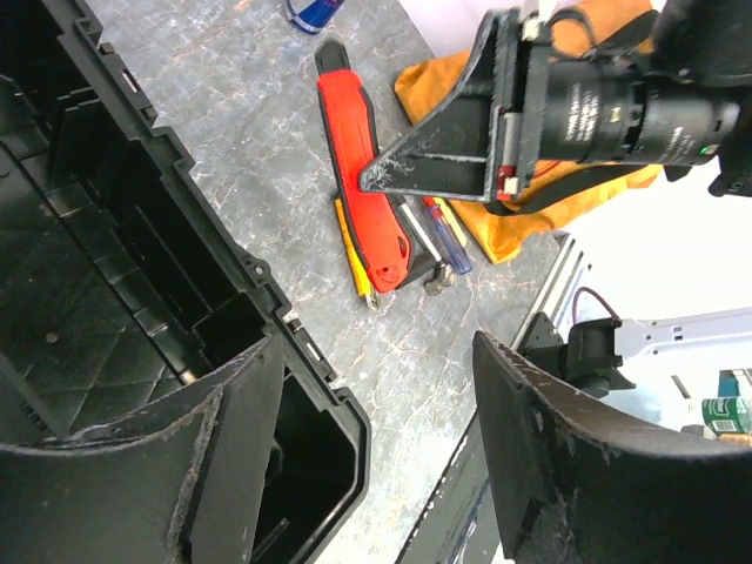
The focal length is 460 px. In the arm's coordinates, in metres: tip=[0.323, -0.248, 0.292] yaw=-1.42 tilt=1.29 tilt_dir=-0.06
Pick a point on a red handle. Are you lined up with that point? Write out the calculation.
Red handle: at (380, 240)
Where the gripper would land, going straight down: (173, 407)
Offset right in the image ≈ 0.078 m
Offset up in the image ≈ 0.099 m
Image right, in the arm's axes = (cos(yaw), sin(yaw)) = (cos(-1.42), sin(-1.42)) = (0.150, -0.989)
Image up, in the arm's axes = (-sin(yaw), cos(yaw)) = (0.989, 0.150)
Move = offset right * image right + offset up * image up = 0.078 * (0.150, -0.989) + 0.099 * (0.989, 0.150) = (0.110, -0.062) m
Goal = tip + move = (0.323, -0.248) + (0.110, -0.062) = (0.433, -0.310) m
Length of the move = sqrt(0.110^2 + (-0.062)^2) = 0.126 m
Lined up (within 0.02 m)? 0.126 >= 0.02, so no
